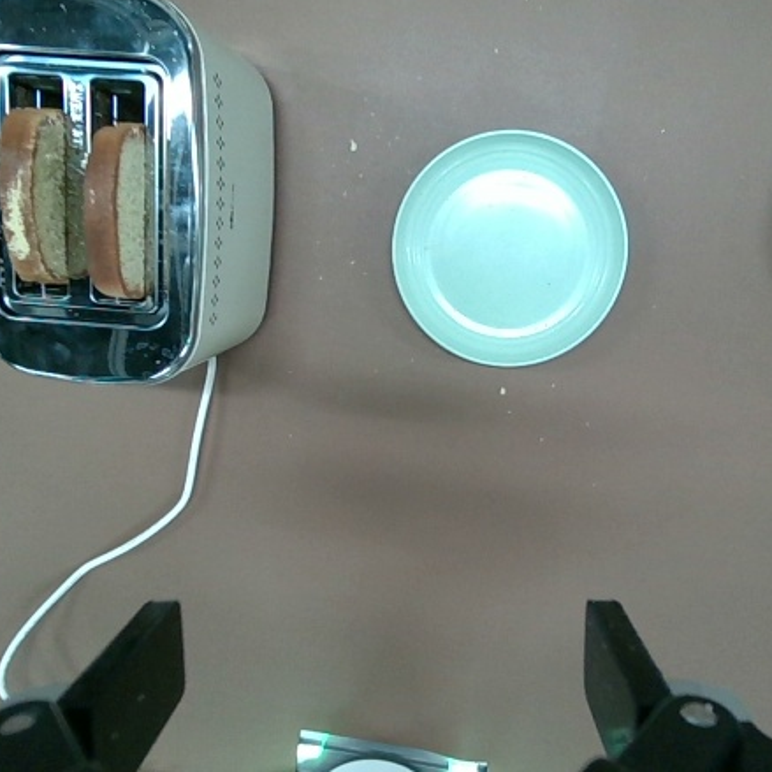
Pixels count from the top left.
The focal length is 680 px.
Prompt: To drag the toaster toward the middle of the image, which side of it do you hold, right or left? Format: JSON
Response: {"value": "right"}

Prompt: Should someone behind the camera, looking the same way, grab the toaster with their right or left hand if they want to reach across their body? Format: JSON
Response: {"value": "right"}

